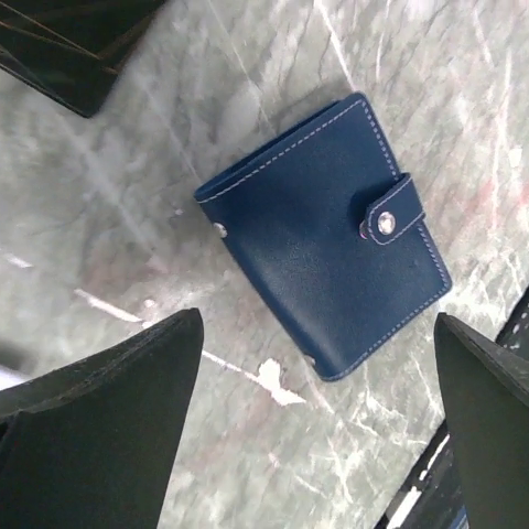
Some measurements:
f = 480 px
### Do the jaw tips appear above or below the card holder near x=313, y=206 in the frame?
below

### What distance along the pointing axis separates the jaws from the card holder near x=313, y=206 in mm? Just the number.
59

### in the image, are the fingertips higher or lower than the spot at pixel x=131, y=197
lower

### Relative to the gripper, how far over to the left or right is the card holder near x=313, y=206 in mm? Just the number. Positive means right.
-4

